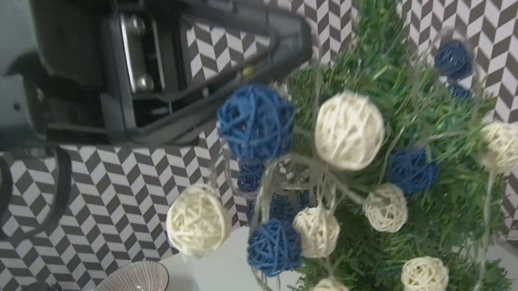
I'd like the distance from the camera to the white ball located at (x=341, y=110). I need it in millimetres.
Roughly 152 millimetres.
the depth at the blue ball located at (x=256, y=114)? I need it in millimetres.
Roughly 127 millimetres.
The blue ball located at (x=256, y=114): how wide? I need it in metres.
Roughly 0.03 metres.
